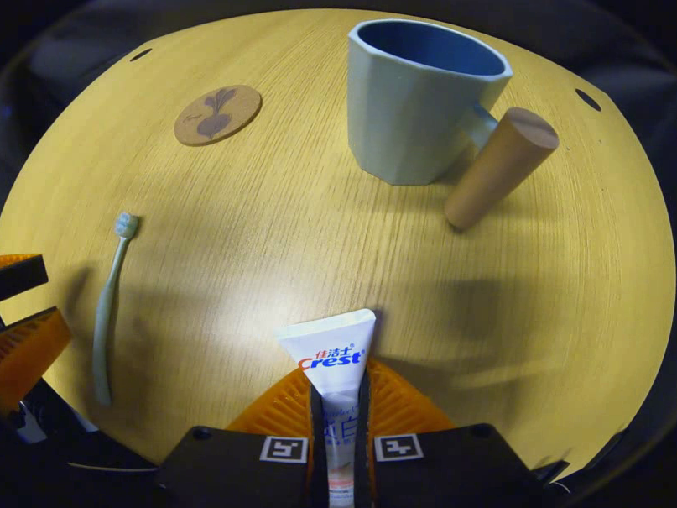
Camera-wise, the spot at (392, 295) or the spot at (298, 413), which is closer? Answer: The spot at (298, 413)
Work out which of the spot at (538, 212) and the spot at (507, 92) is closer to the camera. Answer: The spot at (538, 212)
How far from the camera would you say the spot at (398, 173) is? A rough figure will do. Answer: Around 14 cm
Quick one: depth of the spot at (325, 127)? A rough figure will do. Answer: Around 17 cm
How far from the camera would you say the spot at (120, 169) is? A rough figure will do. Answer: Around 17 cm
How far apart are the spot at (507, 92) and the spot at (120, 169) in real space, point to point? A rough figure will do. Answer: Around 38 cm
